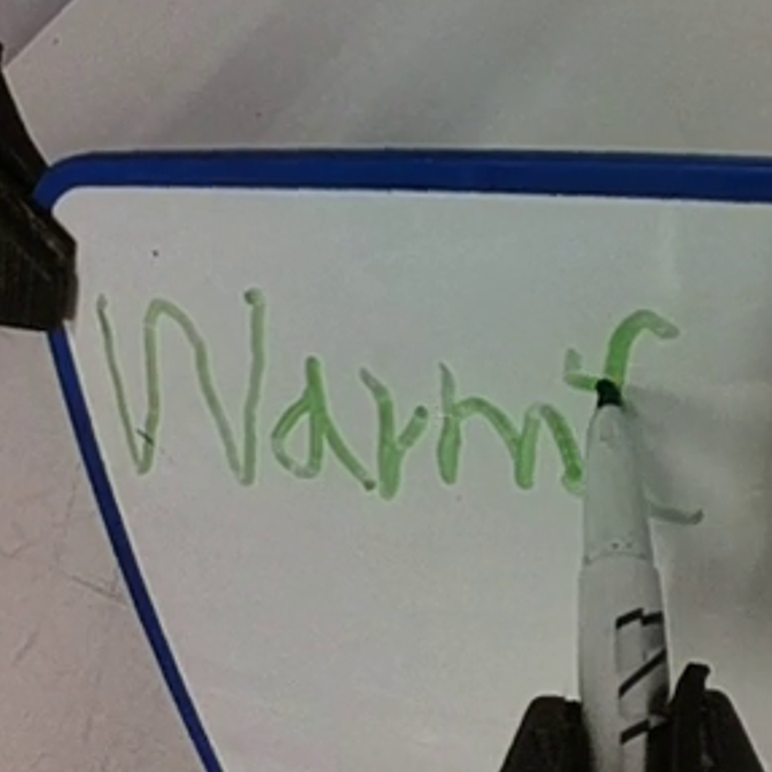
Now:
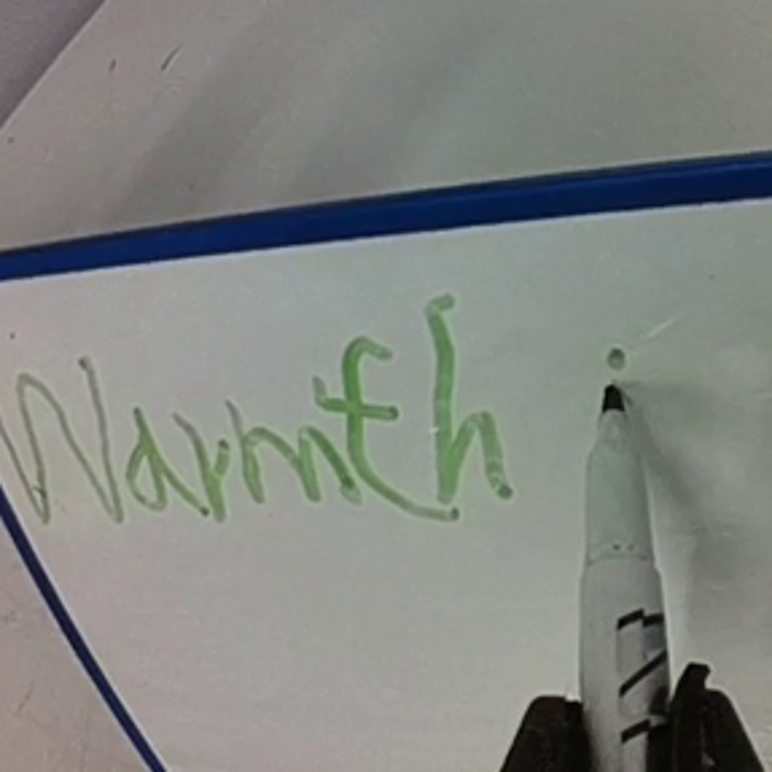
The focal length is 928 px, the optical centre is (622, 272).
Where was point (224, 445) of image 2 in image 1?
[427, 414]
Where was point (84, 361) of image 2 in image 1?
[252, 295]
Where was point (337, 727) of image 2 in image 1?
[464, 735]
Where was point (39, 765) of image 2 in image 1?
[36, 720]
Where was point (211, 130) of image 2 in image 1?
[281, 57]
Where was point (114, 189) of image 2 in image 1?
[168, 106]
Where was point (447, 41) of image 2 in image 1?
[549, 0]
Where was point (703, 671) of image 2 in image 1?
on the gripper
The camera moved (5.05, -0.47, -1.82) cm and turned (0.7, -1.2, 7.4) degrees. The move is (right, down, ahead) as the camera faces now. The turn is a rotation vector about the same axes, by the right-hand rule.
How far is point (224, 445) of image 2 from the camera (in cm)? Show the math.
In image 1: (427, 414)
Lens distortion: too large to triangulate
Estimated depth ≈ 16.2 cm
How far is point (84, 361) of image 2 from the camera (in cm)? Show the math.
In image 1: (252, 295)
Lens distortion: too large to triangulate
Estimated depth ≈ 16.3 cm
